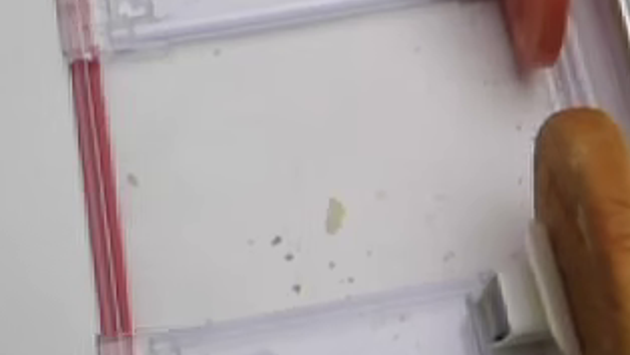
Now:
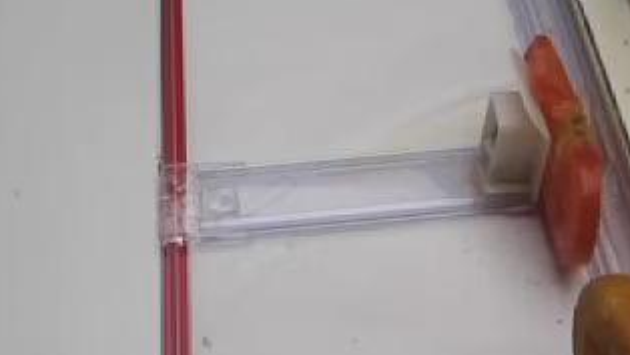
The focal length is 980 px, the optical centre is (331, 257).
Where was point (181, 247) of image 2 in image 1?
[91, 64]
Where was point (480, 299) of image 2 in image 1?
[431, 107]
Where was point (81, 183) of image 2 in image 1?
out of view
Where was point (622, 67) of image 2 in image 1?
out of view
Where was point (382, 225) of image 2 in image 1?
[318, 22]
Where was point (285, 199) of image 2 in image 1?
out of view
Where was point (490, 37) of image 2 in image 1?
out of view
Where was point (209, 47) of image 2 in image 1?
out of view
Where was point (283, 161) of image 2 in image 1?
out of view
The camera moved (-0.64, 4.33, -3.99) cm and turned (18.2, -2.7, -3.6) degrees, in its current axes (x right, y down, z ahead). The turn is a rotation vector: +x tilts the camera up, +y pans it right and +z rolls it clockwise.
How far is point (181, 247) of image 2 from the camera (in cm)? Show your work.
Same point in image 1: (91, 64)
Lens distortion: small
With the camera's turn undone = (91, 64) rotated by (-18.2, 2.7, 3.6) degrees = (145, 366)
Parallax in y = 366 − 247 = 119 px
Pixels from centre = 366 − 257 = 109 px
Depth = (focal length × move down − pixels from centre × move ahead) ÷ parallax = (980 × 4.33 − 109 × (-3.99)) ÷ 119 = (4243.4 − (-434.91)) ÷ 119 = 4678.31 ÷ 119 = 39.3 cm
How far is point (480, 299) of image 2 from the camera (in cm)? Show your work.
Same point in image 1: (431, 107)
Lens distortion: small
With the camera's turn undone = (431, 107) rotated by (-18.2, 2.7, 3.6) degrees = (478, 429)
Parallax in y = 429 − 299 = 130 px
Pixels from centre = 429 − 257 = 172 px
Depth = (focal length × move down − pixels from centre × move ahead) ÷ parallax = (980 × 4.33 − 172 × (-3.99)) ÷ 130 = (4243.4 − (-686.28)) ÷ 130 = 4929.68 ÷ 130 = 37.9 cm
